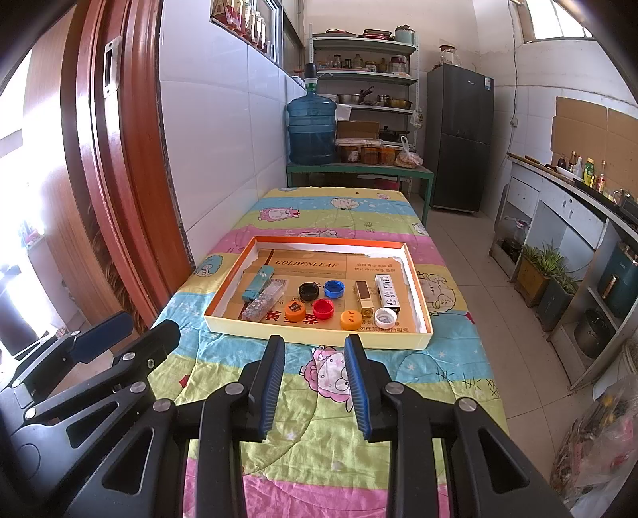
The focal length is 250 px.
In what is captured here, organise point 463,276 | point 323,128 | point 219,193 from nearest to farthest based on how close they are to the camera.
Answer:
point 219,193 < point 323,128 < point 463,276

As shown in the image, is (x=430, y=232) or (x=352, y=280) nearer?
(x=352, y=280)

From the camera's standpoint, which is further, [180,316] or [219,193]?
[219,193]

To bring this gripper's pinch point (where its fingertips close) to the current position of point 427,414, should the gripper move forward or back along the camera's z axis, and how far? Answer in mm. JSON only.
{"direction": "back", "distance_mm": 67}

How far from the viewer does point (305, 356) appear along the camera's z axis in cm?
29.2

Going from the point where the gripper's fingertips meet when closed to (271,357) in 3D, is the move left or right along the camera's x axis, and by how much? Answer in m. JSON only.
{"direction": "left", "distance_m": 0.020}

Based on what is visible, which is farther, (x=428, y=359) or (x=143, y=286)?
(x=143, y=286)

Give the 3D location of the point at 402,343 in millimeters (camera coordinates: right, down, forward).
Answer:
(107, 81, 285)

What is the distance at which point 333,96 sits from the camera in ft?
5.951

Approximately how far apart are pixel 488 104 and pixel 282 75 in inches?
75.23

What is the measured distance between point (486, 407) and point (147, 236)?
0.543 metres

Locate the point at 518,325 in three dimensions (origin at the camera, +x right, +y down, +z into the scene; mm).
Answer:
(1057, 247, 934)

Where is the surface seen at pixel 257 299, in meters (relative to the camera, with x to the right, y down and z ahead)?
(-0.084, 0.031, 0.344)

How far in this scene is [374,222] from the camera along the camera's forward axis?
612 mm

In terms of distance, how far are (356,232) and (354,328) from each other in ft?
0.970

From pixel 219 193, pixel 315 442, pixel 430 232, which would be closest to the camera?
pixel 315 442

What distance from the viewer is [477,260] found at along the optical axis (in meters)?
1.420

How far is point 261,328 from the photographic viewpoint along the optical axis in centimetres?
29.7

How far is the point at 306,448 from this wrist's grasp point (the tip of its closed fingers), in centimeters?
15.0

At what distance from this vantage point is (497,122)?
1.531 meters

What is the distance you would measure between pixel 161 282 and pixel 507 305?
59.76 inches

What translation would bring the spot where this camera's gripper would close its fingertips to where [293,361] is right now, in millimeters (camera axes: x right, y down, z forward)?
(-29, 65, 158)

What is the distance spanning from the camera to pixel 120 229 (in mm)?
306

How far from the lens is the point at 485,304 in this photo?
108.2 cm

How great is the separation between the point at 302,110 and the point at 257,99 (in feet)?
1.499

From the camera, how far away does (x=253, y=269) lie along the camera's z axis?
440 millimetres

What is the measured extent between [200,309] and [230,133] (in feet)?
1.575
